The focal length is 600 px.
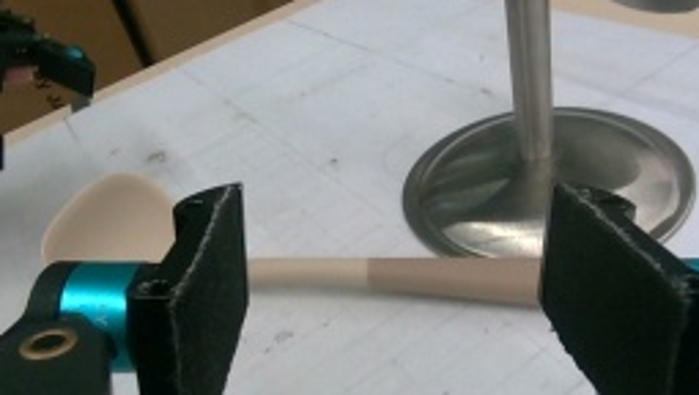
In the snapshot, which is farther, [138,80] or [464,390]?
[138,80]

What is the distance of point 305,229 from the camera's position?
1.127 feet

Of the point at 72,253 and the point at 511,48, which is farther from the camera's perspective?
the point at 72,253

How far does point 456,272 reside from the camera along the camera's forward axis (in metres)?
0.26

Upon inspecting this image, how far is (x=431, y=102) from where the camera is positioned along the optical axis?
1.390 feet

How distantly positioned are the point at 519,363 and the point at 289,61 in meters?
0.39

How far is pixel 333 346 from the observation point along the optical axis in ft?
0.88

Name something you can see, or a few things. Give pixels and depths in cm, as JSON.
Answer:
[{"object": "ladle handle", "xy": [398, 281], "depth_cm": 27.2}]

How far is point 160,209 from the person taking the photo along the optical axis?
13.60 inches

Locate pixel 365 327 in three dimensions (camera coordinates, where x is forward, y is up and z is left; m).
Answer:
(0.272, -0.060, -0.007)

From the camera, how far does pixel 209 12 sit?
191.2 cm

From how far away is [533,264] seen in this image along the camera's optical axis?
0.26m

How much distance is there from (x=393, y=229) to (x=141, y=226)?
0.14 m

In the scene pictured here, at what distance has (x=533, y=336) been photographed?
0.809 feet

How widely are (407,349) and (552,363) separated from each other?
0.06 m

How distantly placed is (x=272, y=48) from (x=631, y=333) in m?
0.55

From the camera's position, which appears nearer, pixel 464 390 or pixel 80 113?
pixel 464 390

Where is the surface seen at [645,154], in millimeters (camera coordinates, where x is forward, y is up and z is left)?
(312, 22, -153)
